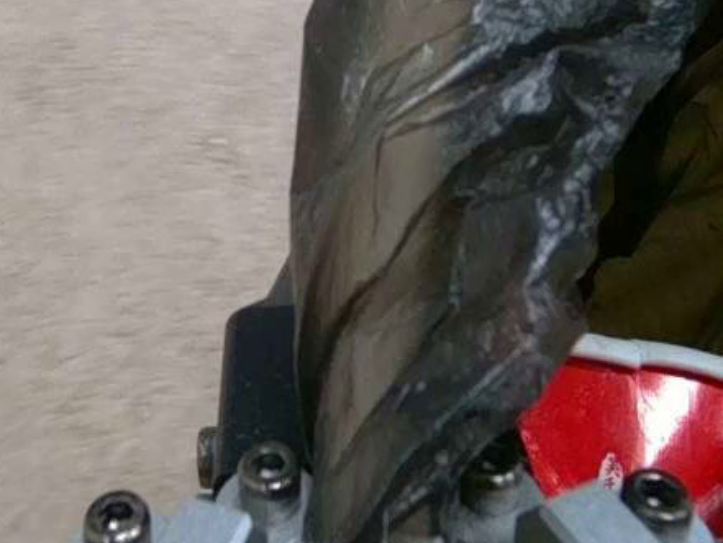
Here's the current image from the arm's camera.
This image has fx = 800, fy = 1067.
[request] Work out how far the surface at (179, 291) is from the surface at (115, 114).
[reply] 13.8 cm
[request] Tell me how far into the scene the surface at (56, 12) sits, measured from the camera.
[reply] 63.4 cm
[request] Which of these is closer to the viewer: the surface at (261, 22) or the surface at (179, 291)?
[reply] the surface at (179, 291)
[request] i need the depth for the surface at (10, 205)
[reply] 53.9 cm
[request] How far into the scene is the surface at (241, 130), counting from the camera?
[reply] 59.2 cm
